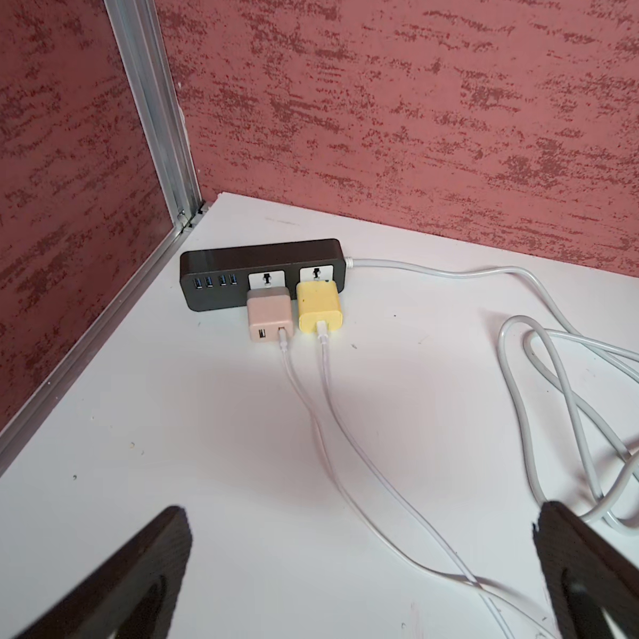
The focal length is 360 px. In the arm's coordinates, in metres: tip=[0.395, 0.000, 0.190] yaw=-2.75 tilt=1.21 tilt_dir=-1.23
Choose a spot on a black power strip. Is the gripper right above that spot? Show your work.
Black power strip: at (262, 260)
Going straight down, the gripper lands at: (327, 606)
Offset right in the picture ≈ -0.081 m
Offset up in the picture ≈ 0.249 m
Picture right, in the arm's axes = (cos(yaw), sin(yaw)) = (cos(-2.75), sin(-2.75)) = (-0.924, -0.382)
Picture up, in the arm's axes = (-sin(yaw), cos(yaw)) = (0.382, -0.924)
Move = offset right · picture right + offset up · picture up = -0.081 · (-0.924, -0.382) + 0.249 · (0.382, -0.924) = (0.170, -0.199) m
Goal = tip + move = (0.395, 0.000) + (0.170, -0.199) = (0.565, -0.199) m
Distance to move = √(0.170² + (-0.199)²) = 0.262 m
Lined up (within 0.02 m)? 0.262 ≥ 0.02, so no
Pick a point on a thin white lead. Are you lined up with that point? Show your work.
Thin white lead: at (325, 365)
Going straight down, the gripper lands at: (327, 606)
Offset right in the picture ≈ -0.012 m
Offset up in the picture ≈ 0.170 m
Picture right, in the arm's axes = (cos(yaw), sin(yaw)) = (cos(-2.75), sin(-2.75)) = (-0.924, -0.382)
Picture up, in the arm's axes = (-sin(yaw), cos(yaw)) = (0.382, -0.924)
Move = offset right · picture right + offset up · picture up = -0.012 · (-0.924, -0.382) + 0.170 · (0.382, -0.924) = (0.076, -0.152) m
Goal = tip + move = (0.395, 0.000) + (0.076, -0.152) = (0.471, -0.152) m
Distance to move = √(0.076² + (-0.152)²) = 0.170 m
Lined up (within 0.02 m)? 0.170 ≥ 0.02, so no
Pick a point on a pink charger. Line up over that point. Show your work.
Pink charger: at (270, 316)
Going straight down, the gripper lands at: (327, 606)
Offset right in the picture ≈ -0.068 m
Offset up in the picture ≈ 0.203 m
Picture right, in the arm's axes = (cos(yaw), sin(yaw)) = (cos(-2.75), sin(-2.75)) = (-0.924, -0.382)
Picture up, in the arm's axes = (-sin(yaw), cos(yaw)) = (0.382, -0.924)
Move = offset right · picture right + offset up · picture up = -0.068 · (-0.924, -0.382) + 0.203 · (0.382, -0.924) = (0.140, -0.162) m
Goal = tip + move = (0.395, 0.000) + (0.140, -0.162) = (0.535, -0.162) m
Distance to move = √(0.140² + (-0.162)²) = 0.214 m
Lined up before the move (within 0.02 m)? 0.214 ≥ 0.02, so no
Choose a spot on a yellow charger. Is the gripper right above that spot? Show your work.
Yellow charger: at (319, 306)
Going straight down, the gripper lands at: (327, 606)
Offset right in the picture ≈ -0.022 m
Offset up in the picture ≈ 0.218 m
Picture right, in the arm's axes = (cos(yaw), sin(yaw)) = (cos(-2.75), sin(-2.75)) = (-0.924, -0.382)
Picture up, in the arm's axes = (-sin(yaw), cos(yaw)) = (0.382, -0.924)
Move = offset right · picture right + offset up · picture up = -0.022 · (-0.924, -0.382) + 0.218 · (0.382, -0.924) = (0.104, -0.193) m
Goal = tip + move = (0.395, 0.000) + (0.104, -0.193) = (0.499, -0.193) m
Distance to move = √(0.104² + (-0.193)²) = 0.219 m
Lined up (within 0.02 m)? 0.219 ≥ 0.02, so no
